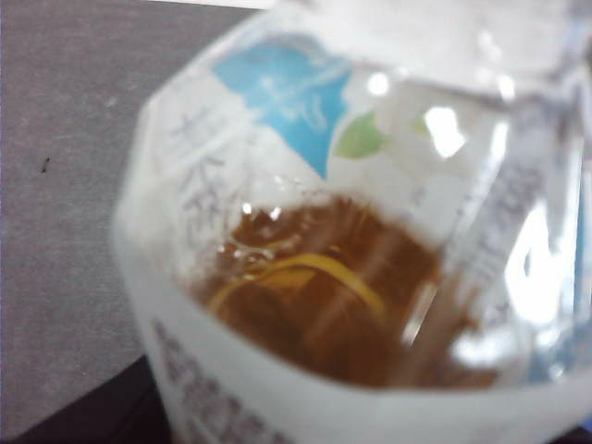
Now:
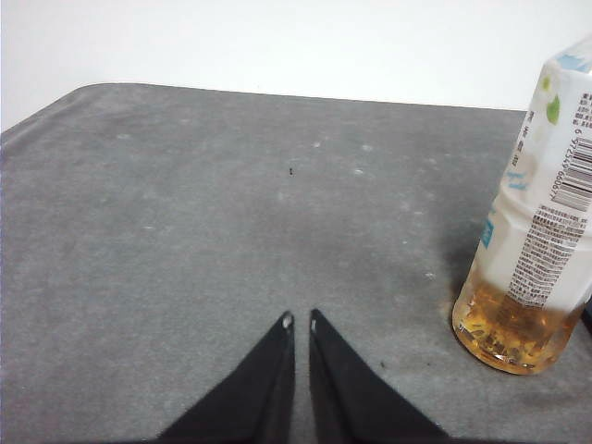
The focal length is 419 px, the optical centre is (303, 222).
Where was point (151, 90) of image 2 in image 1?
out of view
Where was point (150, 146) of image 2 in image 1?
out of view
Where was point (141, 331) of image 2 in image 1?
out of view
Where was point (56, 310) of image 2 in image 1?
out of view
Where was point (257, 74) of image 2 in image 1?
out of view
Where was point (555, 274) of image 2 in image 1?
out of view
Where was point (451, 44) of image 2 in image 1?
out of view
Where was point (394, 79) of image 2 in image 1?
out of view
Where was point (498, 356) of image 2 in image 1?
out of view
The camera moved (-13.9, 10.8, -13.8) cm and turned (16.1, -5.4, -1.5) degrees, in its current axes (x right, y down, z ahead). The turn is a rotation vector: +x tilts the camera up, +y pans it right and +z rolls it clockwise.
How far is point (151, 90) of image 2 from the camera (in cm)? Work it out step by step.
In image 1: out of view, so can't triangulate
Depth by eye: about 69.4 cm
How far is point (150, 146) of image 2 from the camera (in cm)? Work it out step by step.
In image 1: out of view, so can't triangulate
Depth by eye: about 50.5 cm
